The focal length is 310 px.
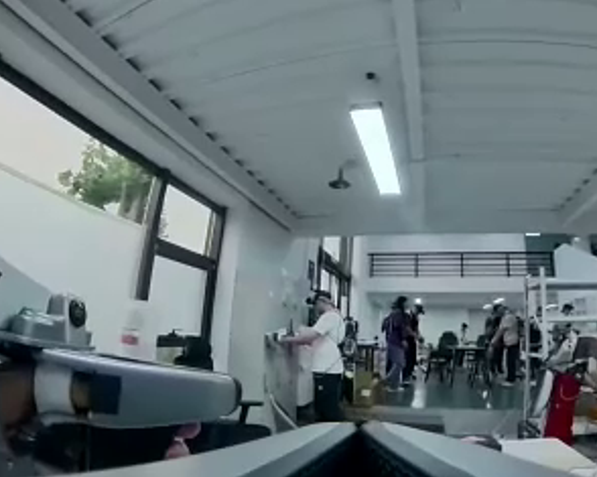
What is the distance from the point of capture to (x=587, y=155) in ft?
6.820

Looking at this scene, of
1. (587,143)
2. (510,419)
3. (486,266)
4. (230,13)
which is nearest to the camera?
(230,13)

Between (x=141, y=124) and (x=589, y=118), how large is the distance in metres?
3.516

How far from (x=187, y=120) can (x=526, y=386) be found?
452.1cm

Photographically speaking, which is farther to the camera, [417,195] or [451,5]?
[417,195]

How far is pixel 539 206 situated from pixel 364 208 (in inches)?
92.19

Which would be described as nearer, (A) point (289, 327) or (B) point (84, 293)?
(B) point (84, 293)

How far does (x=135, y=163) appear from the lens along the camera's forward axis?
267.6 centimetres

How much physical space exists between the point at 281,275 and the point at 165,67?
2.295m

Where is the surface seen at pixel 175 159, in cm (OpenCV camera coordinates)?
(-110.0, -70.8, 274.0)

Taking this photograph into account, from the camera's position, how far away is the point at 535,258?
4.412 metres

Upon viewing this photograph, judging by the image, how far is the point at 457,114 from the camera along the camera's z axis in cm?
211.4

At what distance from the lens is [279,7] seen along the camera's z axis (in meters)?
1.549

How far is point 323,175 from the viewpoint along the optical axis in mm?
3390

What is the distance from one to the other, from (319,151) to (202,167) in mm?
1132

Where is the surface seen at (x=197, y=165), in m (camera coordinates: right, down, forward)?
(-0.956, -0.693, 2.936)

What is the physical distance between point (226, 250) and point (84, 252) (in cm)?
152.5

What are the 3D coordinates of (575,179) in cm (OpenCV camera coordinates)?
(290.8, -73.4, 247.4)

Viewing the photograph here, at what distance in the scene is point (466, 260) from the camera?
486.3 cm

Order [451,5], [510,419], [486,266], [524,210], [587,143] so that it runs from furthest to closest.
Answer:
[486,266]
[524,210]
[510,419]
[587,143]
[451,5]

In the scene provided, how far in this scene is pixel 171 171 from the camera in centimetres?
295.7

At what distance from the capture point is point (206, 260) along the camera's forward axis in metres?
3.449

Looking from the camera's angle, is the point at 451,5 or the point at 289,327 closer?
the point at 451,5
